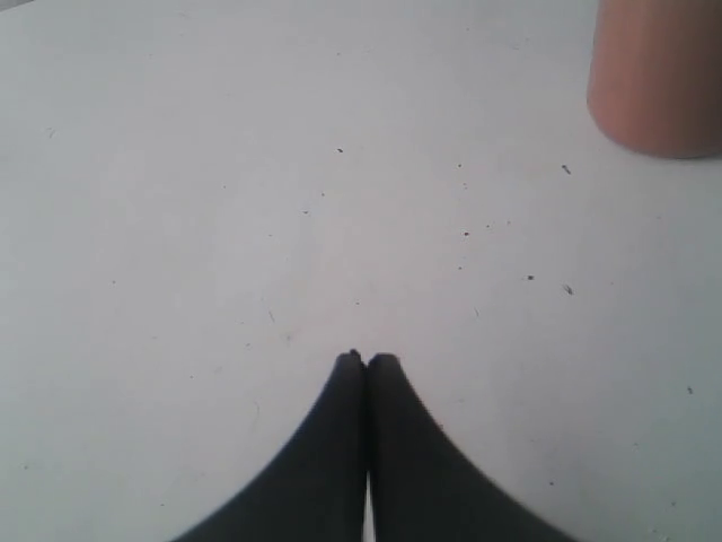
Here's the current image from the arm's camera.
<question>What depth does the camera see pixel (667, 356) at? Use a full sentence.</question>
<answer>The picture puts pixel (667, 356) at a depth of 207 mm.</answer>
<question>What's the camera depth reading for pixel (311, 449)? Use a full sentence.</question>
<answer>Relative to the camera, pixel (311, 449) sits at a depth of 79 mm.</answer>
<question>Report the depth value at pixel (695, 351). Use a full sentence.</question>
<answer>The range from the camera to pixel (695, 351) is 206 mm.</answer>
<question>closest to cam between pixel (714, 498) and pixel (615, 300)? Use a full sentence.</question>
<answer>For pixel (714, 498) versus pixel (615, 300), closer to the camera is pixel (714, 498).</answer>
